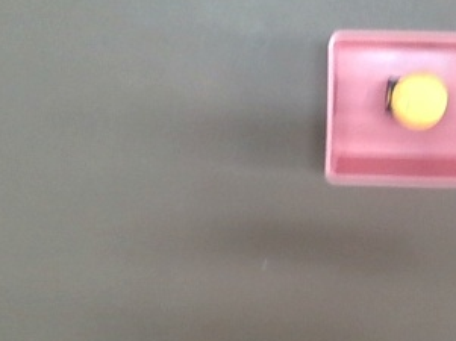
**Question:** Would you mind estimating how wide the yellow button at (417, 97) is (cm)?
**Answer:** 4.2 cm

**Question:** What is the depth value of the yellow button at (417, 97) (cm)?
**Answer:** 41.6 cm

